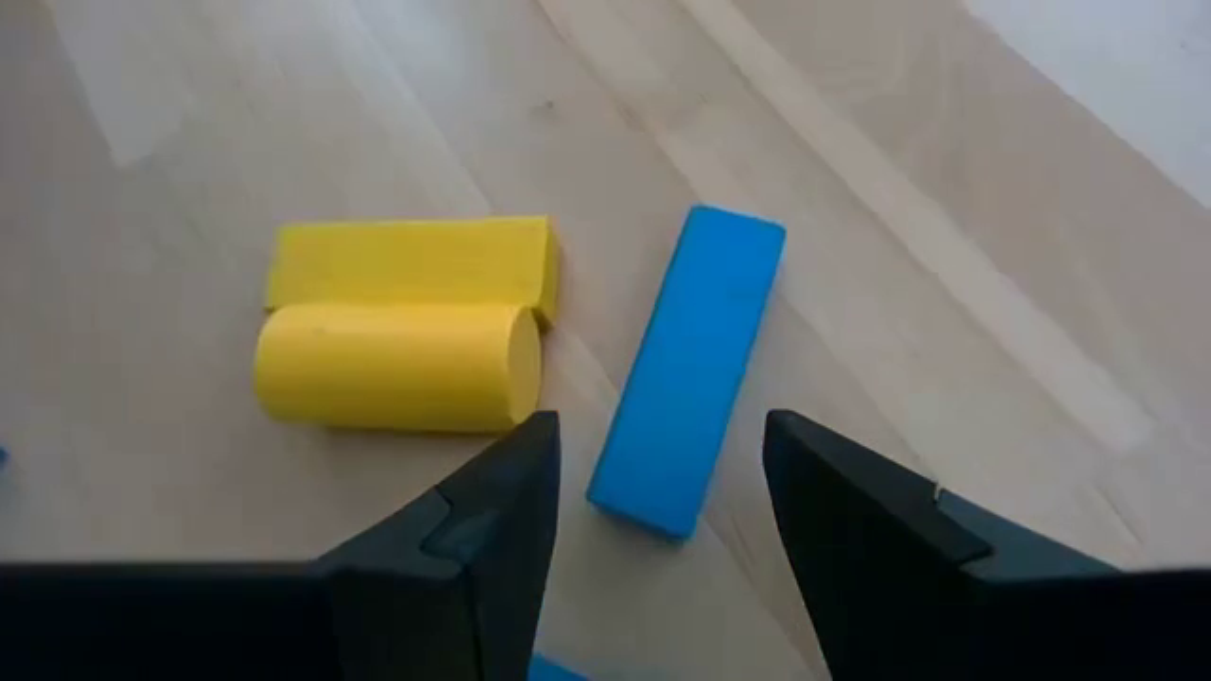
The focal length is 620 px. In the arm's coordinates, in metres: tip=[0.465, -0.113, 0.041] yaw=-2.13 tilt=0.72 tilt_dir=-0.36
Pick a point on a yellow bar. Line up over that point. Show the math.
Yellow bar: pixel (405, 367)
Spot straight below the gripper: (673, 469)
Error right in the image ≈ -0.057 m
Error up in the image ≈ 0.021 m
Image right, in the arm's axes = (cos(yaw), sin(yaw)) = (cos(-2.13), sin(-2.13)) = (-0.531, -0.848)
Image up, in the arm's axes = (-sin(yaw), cos(yaw)) = (0.848, -0.531)
Move = error right · image right + error up · image up = -0.057 · (-0.531, -0.848) + 0.021 · (0.848, -0.531) = (0.048, 0.037) m
New position = tip + move = (0.465, -0.113) + (0.048, 0.037) = (0.513, -0.076) m
Distance to move = √(0.048² + 0.037²) = 0.061 m
Lined up before the move (within 0.02 m)? 0.061 ≥ 0.02, so no
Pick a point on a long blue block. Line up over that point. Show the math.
Long blue block: pixel (687, 371)
Spot straight below the gripper: (673, 469)
Error right in the image ≈ 0.004 m
Error up in the image ≈ 0.022 m
Image right, in the arm's axes = (cos(yaw), sin(yaw)) = (cos(-2.13), sin(-2.13)) = (-0.531, -0.848)
Image up, in the arm's axes = (-sin(yaw), cos(yaw)) = (0.848, -0.531)
Move = error right · image right + error up · image up = 0.004 · (-0.531, -0.848) + 0.022 · (0.848, -0.531) = (0.017, -0.015) m
New position = tip + move = (0.465, -0.113) + (0.017, -0.015) = (0.482, -0.128) m
Distance to move = √(0.017² + (-0.015)²) = 0.023 m
Lined up before the move (within 0.02 m)? 0.023 ≥ 0.02, so no
